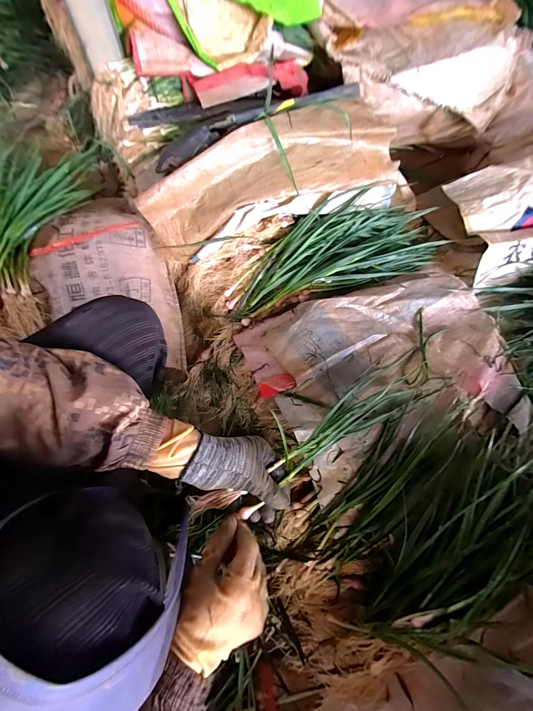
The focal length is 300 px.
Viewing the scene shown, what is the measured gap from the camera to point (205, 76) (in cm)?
72.3

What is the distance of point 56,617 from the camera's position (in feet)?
0.472

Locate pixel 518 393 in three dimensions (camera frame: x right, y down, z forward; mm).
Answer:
(481, 72, 577)

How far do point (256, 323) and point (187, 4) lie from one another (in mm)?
699

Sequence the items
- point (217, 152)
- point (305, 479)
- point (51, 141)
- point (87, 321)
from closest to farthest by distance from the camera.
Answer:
point (87, 321) → point (305, 479) → point (217, 152) → point (51, 141)

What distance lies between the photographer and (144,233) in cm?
66.7

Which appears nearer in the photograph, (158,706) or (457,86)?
(158,706)

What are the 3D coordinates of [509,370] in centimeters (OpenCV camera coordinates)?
(49.6, 3.0, 61.6)

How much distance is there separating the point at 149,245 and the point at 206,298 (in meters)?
0.164

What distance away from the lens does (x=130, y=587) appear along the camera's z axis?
17.6 centimetres

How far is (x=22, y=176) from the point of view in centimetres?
64.1

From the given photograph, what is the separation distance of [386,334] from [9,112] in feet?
4.693

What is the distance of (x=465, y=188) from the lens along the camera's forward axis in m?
0.757

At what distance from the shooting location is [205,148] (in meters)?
0.579

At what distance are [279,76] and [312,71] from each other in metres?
0.343

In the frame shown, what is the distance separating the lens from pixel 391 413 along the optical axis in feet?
1.669

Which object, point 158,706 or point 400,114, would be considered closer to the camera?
point 158,706

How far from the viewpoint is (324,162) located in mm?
629

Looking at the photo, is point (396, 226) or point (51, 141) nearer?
point (396, 226)

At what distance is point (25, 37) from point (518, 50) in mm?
1712

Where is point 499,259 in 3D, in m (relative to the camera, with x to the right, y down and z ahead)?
(0.532, -0.219, 0.689)

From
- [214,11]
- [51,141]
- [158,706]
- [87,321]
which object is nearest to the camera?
[158,706]

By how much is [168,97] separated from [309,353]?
737 mm
